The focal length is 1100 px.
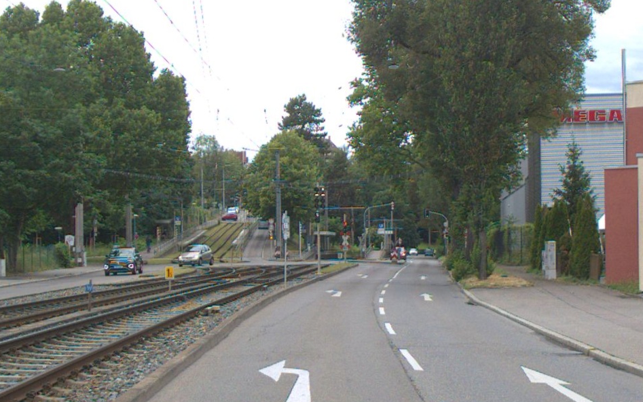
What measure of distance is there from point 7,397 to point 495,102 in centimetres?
3342

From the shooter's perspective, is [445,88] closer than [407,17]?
Yes

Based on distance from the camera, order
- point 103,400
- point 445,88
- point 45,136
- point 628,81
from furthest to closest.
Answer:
point 45,136
point 445,88
point 628,81
point 103,400

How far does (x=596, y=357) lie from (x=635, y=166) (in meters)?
22.1

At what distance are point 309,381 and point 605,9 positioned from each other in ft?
134

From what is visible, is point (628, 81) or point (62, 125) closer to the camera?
point (628, 81)

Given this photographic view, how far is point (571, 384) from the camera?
12.7 meters

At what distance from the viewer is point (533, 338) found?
20.0 meters

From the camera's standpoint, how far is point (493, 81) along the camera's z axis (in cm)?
4217

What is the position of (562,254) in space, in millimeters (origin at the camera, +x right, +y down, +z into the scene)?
(10603, 2278, 48265)

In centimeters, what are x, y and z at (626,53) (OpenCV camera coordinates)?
(1114, -510, 4039)

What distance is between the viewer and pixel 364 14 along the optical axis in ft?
162

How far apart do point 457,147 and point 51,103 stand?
30916mm

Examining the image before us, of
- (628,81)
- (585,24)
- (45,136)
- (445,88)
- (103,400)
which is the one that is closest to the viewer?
(103,400)

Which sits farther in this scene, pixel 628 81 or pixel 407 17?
pixel 407 17

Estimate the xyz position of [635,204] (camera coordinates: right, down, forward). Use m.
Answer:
(10.67, 0.13, 37.42)

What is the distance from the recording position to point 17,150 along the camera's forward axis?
62.9 metres

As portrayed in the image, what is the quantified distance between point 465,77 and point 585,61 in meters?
7.73

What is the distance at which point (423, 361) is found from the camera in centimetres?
1459

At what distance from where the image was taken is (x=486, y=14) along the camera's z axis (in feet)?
141

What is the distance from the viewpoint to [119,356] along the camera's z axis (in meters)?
15.1

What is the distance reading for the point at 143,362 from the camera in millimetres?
13859

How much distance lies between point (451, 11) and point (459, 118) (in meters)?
3.98
